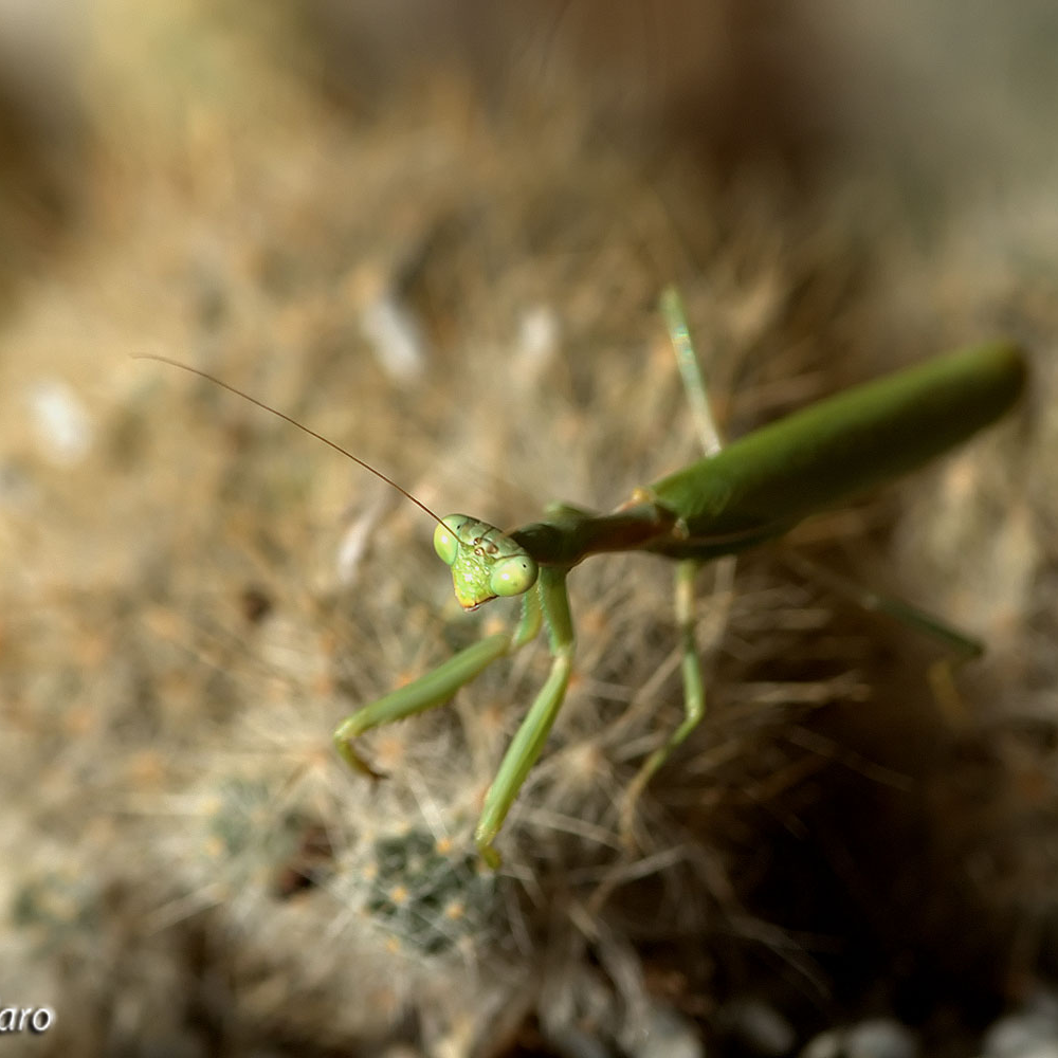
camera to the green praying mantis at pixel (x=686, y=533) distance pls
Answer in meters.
0.100m
